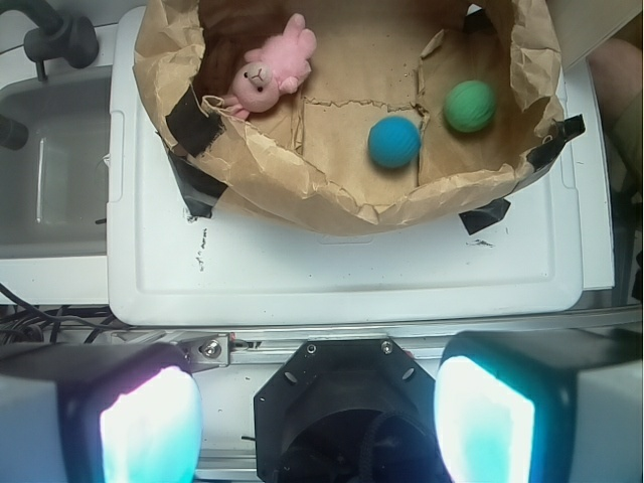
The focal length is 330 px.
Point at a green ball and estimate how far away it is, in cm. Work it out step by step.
Location: (470, 106)
Edges: (443, 107), (495, 107)
Apparent size = 495 - 443 = 52 px
Actual size ~ 4.1 cm
Distance = focal length * actual size / apparent size = 330 * 4.1 / 52 = 26.0 cm
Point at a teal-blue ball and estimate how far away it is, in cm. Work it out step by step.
Location: (393, 141)
Edges: (394, 116), (394, 169)
Apparent size = 169 - 116 = 53 px
Actual size ~ 4.3 cm
Distance = focal length * actual size / apparent size = 330 * 4.3 / 53 = 26.8 cm
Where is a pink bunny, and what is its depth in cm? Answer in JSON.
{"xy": [270, 70], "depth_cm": 25.9}
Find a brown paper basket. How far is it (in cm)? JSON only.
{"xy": [332, 196], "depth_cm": 15.8}
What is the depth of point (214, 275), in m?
0.283
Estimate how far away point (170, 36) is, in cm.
19.0
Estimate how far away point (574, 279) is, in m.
0.277
